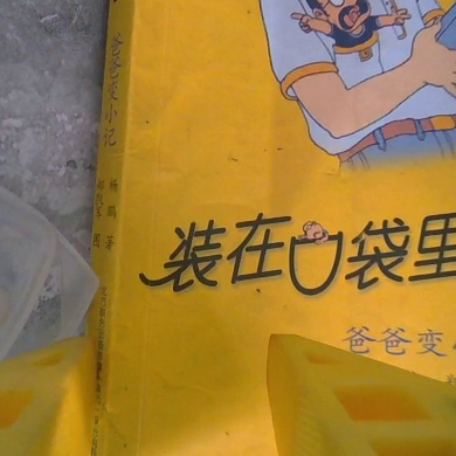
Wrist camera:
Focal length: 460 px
Left/right offset of the glossy yellow book located at (320,159) with respect to the end effector? Roughly is fine.
=> For the glossy yellow book located at (320,159): 3 cm right.
Report the depth value at the glossy yellow book located at (320,159). Roughly is fine.
=> I'd estimate 10 cm.
